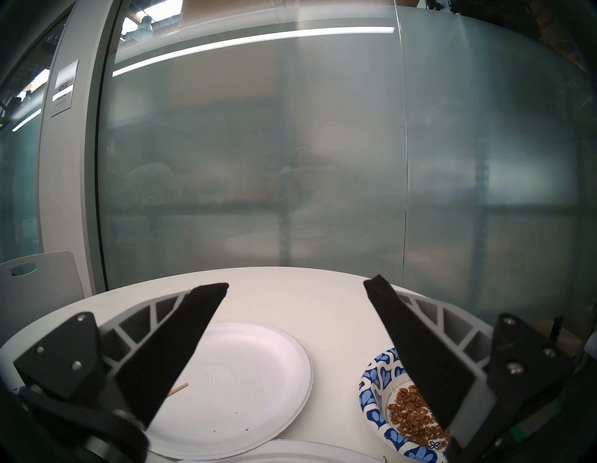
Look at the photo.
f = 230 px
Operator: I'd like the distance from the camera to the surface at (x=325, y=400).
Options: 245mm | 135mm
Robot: 245mm
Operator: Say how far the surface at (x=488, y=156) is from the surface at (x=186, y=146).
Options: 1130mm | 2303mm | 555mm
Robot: 1130mm
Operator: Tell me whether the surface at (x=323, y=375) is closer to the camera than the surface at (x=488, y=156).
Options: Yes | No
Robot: Yes
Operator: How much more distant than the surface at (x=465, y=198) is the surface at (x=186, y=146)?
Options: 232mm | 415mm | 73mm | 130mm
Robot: 130mm
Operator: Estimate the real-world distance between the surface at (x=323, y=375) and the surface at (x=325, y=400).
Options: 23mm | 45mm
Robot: 45mm
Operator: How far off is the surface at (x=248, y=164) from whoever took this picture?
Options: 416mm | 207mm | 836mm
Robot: 836mm
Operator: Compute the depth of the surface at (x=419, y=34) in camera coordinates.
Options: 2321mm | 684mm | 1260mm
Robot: 684mm
